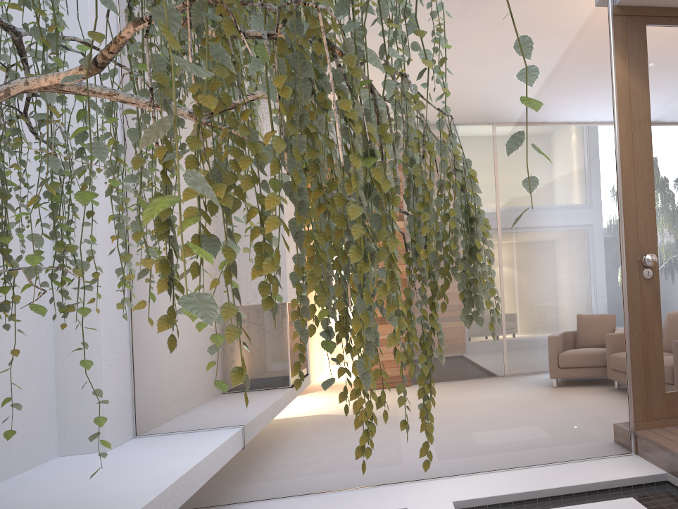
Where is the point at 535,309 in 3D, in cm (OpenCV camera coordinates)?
(106, 29, 312)

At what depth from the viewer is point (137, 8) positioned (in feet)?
11.2

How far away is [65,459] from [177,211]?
1.22 metres

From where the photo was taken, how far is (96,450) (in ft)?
9.65

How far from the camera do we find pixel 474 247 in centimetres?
116

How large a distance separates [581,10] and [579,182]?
996 mm

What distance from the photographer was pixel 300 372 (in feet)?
4.04

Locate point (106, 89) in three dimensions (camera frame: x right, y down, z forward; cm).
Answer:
(-38, -27, 117)

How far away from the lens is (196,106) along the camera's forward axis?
2.51 feet

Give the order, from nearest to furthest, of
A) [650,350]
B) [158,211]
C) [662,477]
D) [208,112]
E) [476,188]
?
[158,211] < [476,188] < [208,112] < [662,477] < [650,350]

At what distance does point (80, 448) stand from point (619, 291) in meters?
2.72

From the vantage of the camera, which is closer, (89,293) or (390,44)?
(390,44)

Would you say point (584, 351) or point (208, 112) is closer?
point (208, 112)

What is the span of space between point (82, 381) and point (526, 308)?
83.2 inches

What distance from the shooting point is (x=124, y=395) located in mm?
3156

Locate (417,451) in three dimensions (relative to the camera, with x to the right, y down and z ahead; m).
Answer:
(0.41, 1.05, 3.11)

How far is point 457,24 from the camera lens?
331cm

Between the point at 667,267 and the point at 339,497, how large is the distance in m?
2.18

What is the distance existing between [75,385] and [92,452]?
307 millimetres

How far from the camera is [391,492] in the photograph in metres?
2.98

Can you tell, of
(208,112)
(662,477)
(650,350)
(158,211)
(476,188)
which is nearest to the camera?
(158,211)

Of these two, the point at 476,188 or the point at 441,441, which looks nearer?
the point at 476,188

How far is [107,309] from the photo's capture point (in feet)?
10.0
